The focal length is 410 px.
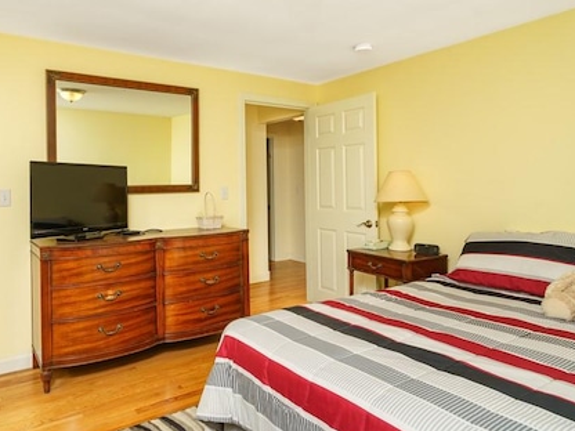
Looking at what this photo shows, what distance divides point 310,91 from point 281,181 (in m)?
2.44

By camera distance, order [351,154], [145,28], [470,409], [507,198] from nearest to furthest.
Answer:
1. [470,409]
2. [145,28]
3. [507,198]
4. [351,154]

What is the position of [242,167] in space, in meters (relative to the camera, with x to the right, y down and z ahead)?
(-0.44, -0.46, 3.82)

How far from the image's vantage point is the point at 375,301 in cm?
217

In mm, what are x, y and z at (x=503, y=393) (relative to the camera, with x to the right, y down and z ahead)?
(596, 492, 1271)

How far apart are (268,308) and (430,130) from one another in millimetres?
2226

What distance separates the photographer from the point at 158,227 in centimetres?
335

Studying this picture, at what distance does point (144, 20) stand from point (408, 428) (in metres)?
2.52

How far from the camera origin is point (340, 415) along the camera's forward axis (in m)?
1.30

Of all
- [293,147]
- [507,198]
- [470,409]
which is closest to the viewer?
[470,409]

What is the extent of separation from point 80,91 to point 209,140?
115cm

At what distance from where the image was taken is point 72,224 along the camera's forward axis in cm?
267

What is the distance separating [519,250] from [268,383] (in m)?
1.77

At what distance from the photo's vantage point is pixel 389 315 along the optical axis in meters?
1.96

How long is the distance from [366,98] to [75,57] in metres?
2.47

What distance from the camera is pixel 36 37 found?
262cm

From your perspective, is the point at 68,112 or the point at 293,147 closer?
the point at 68,112

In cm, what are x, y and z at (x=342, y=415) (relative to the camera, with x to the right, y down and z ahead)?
(15, 59, 129)

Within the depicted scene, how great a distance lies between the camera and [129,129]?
10.2ft

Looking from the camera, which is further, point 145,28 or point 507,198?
point 507,198

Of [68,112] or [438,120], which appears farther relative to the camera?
[438,120]

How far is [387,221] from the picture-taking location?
3.57 meters

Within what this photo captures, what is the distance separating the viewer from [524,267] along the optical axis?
8.06 feet
